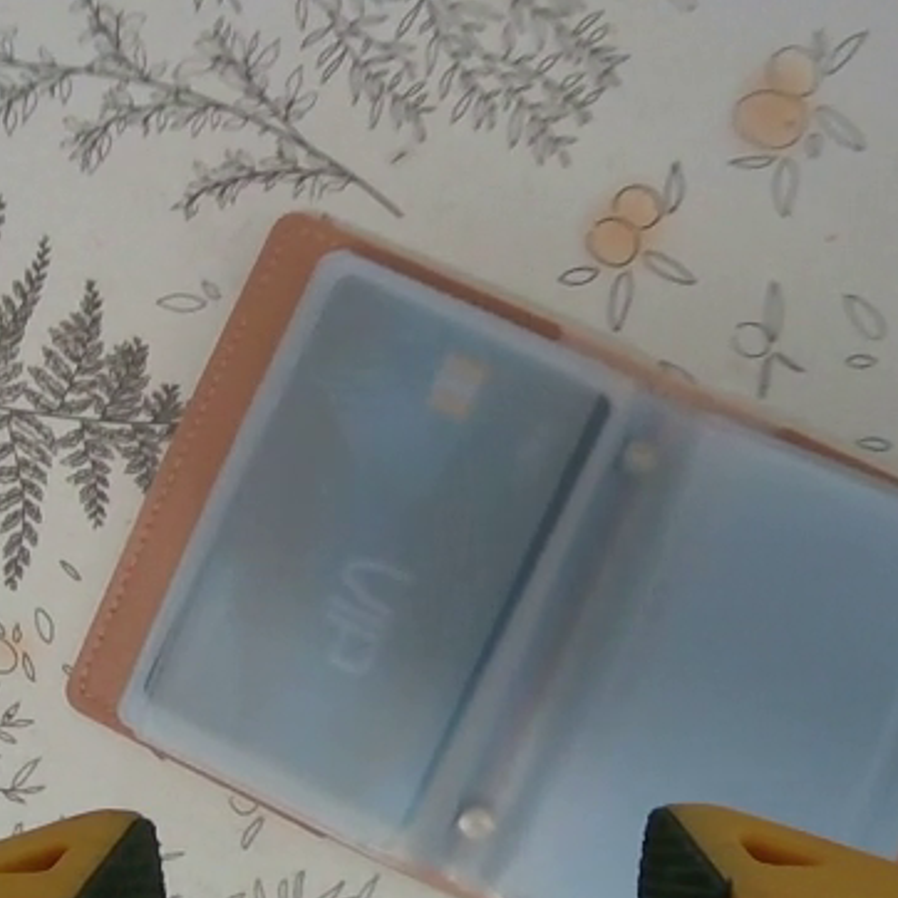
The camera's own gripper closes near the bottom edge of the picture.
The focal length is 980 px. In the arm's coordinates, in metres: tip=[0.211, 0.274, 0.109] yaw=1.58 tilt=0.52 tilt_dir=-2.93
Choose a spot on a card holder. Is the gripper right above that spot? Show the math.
Card holder: at (566, 653)
Where the gripper would land: (453, 714)
Gap right in the image ≈ 0.020 m
Gap up in the image ≈ 0.011 m
Image right, in the arm's axes = (cos(yaw), sin(yaw)) = (cos(1.58), sin(1.58)) = (-0.009, 1.000)
Image up, in the arm's axes = (-sin(yaw), cos(yaw)) = (-1.000, -0.009)
Move = gap right × image right + gap up × image up = 0.020 × (-0.009, 1.000) + 0.011 × (-1.000, -0.009) = (-0.011, 0.020) m
Goal = tip + move = (0.211, 0.274) + (-0.011, 0.020) = (0.200, 0.294) m
Distance to move = √((-0.011)² + 0.020²) = 0.023 m
Lined up (within 0.02 m)? 0.023 ≥ 0.02, so no
